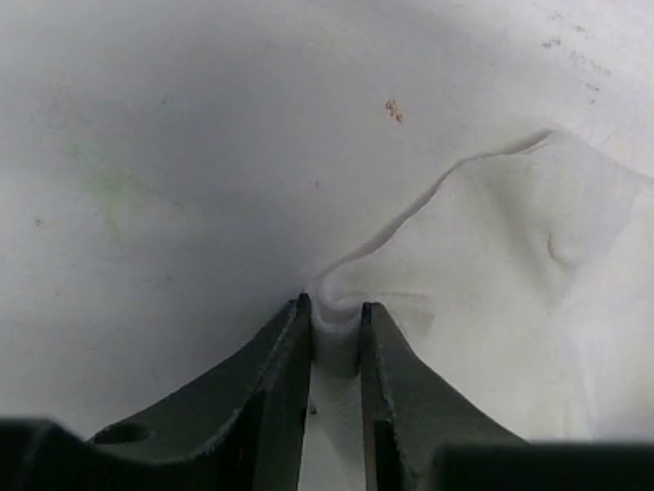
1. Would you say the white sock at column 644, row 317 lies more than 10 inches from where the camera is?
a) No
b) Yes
a)
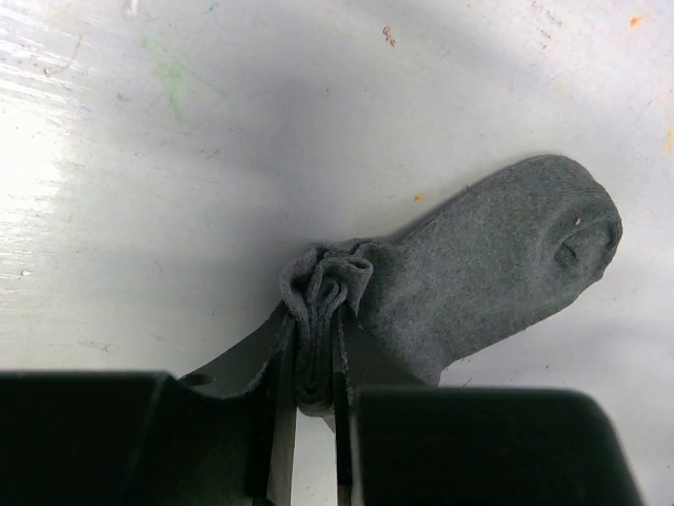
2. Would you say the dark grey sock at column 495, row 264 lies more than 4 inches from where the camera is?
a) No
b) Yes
b)
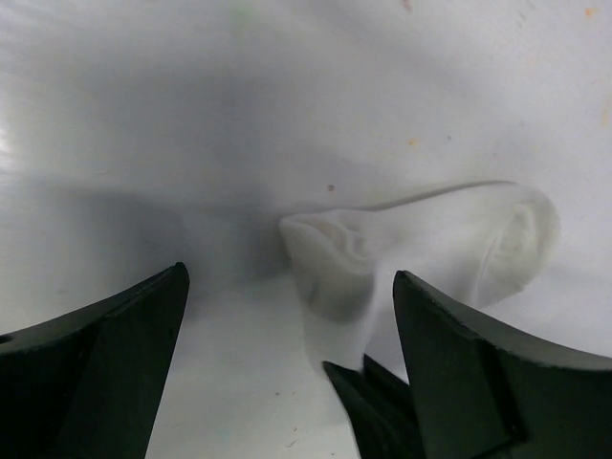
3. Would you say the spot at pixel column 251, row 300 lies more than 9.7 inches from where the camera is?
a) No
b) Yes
a)
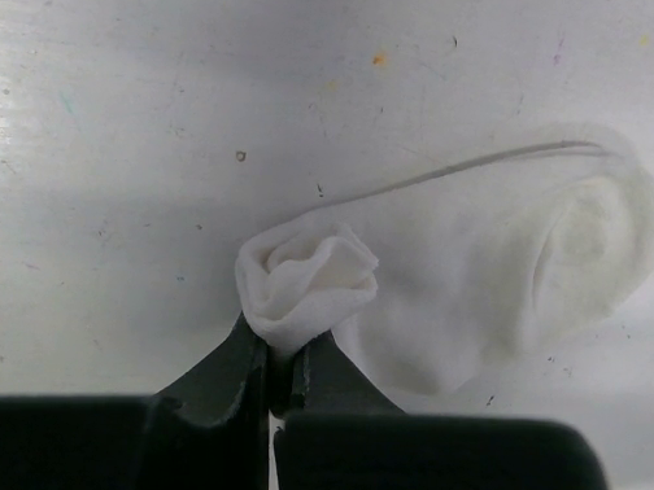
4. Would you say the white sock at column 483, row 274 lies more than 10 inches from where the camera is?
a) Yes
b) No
b)
